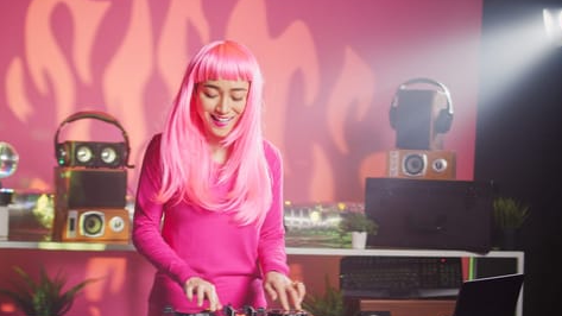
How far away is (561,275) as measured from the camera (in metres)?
4.50

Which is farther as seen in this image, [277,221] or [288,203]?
[288,203]

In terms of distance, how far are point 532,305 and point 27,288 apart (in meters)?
2.42

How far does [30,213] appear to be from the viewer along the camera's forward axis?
433 centimetres

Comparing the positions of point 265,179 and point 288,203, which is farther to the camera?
point 288,203

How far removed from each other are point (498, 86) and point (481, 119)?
19 centimetres

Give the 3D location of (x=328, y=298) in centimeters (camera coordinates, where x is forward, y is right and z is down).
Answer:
(433, 21, 64)

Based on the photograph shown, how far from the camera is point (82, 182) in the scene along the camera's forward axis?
393cm

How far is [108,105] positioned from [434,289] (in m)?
1.75

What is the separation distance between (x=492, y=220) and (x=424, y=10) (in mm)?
1199

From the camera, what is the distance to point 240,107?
3.24m

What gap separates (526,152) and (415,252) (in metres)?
0.89

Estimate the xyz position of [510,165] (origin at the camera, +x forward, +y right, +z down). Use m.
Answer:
(4.75, 1.13, 0.04)

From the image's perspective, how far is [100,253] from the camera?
4.54 m

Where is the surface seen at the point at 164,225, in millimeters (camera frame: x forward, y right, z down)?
(3257, -397, 229)

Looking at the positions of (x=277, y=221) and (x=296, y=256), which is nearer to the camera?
(x=277, y=221)

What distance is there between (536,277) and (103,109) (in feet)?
7.29

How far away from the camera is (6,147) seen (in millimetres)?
4119

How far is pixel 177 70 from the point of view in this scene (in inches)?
182

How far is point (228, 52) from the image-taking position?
10.6ft

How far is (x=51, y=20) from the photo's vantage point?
4.52 m
